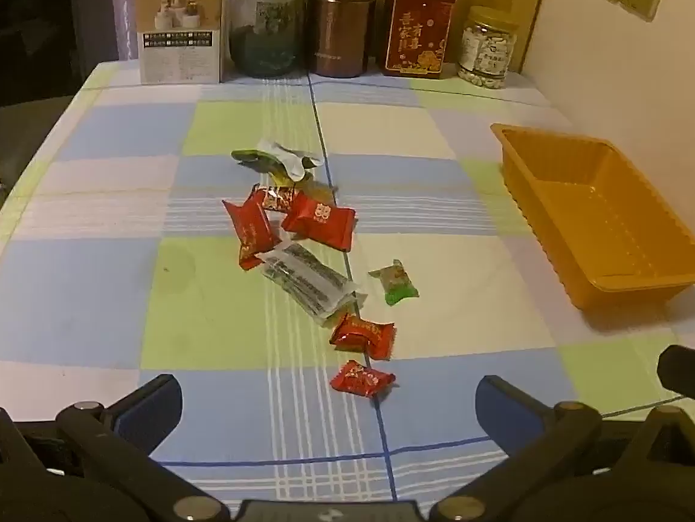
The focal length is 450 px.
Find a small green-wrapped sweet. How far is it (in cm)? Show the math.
Pixel: (396, 283)
Edges: (384, 267), (402, 298)
Size in pixels = sqrt((402 - 384)^2 + (298 - 267)^2) = 36 px
Physical size: about 3.3 cm
Distance from the camera = focal length * physical size / size in pixels = 450 * 3.3 / 36 = 41.2 cm
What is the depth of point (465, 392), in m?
0.33
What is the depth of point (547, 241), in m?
0.43
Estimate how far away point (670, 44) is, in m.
0.44
